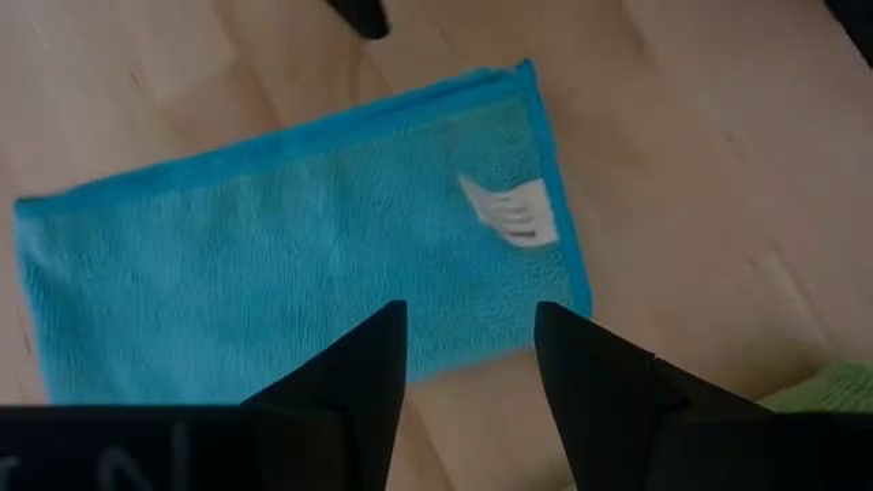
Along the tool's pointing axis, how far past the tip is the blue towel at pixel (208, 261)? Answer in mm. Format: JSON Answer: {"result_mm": 78}
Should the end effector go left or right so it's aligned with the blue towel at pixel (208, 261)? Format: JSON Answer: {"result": "left"}
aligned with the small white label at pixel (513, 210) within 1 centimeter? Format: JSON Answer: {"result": false}
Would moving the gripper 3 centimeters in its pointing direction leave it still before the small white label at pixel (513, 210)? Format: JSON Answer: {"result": true}
